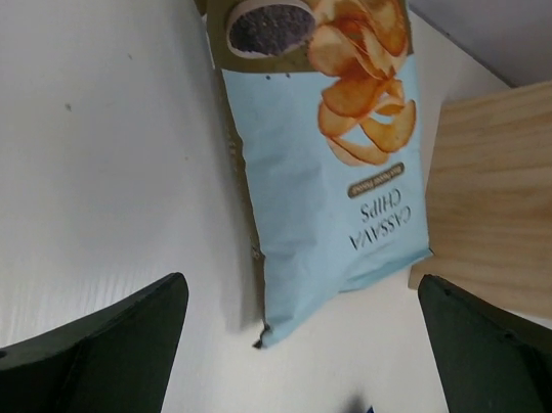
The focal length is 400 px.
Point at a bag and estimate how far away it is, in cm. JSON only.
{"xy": [314, 64], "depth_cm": 21.5}
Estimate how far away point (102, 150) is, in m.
0.230
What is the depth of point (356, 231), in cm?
25.8
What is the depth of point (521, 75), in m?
0.497
